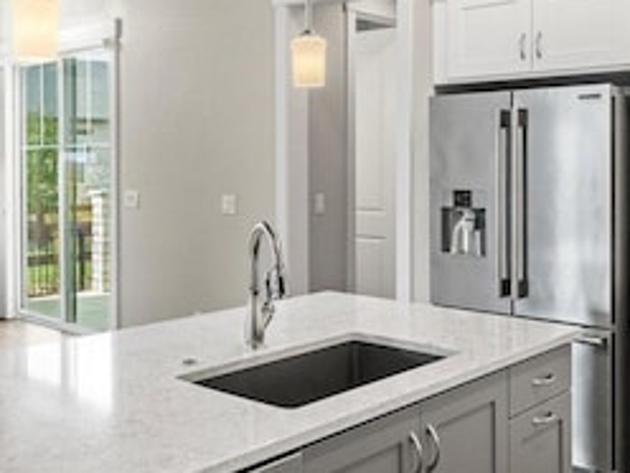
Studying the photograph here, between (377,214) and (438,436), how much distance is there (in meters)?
4.28

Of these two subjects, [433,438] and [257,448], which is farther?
[433,438]

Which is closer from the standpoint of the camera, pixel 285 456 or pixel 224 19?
pixel 285 456

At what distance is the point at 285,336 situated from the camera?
2.59 m

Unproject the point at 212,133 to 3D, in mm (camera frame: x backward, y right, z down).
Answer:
(-5533, -678, -675)

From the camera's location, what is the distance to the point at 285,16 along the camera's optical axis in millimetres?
4969

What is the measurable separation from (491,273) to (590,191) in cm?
59

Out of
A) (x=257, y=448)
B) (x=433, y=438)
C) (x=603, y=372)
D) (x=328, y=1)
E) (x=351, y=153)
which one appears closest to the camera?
(x=257, y=448)

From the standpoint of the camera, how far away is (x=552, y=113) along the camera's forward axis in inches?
147

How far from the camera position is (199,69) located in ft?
18.4

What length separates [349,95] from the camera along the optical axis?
5509mm

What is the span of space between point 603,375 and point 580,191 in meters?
0.77

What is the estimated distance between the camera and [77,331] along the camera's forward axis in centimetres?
696

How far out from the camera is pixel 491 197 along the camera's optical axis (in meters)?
3.94

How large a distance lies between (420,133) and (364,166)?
205 cm

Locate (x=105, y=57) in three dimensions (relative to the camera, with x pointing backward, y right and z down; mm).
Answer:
(-6479, -1627, -1388)

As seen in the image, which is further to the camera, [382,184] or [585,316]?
[382,184]

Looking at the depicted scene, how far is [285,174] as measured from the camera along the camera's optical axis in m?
5.01

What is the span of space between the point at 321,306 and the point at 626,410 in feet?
5.07

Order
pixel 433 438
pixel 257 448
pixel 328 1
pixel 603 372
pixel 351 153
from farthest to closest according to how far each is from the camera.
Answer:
1. pixel 351 153
2. pixel 328 1
3. pixel 603 372
4. pixel 433 438
5. pixel 257 448

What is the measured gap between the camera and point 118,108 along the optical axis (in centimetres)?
632

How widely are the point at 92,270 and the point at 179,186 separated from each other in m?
1.44

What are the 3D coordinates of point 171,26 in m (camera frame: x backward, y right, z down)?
(-5.81, -1.00, -1.45)
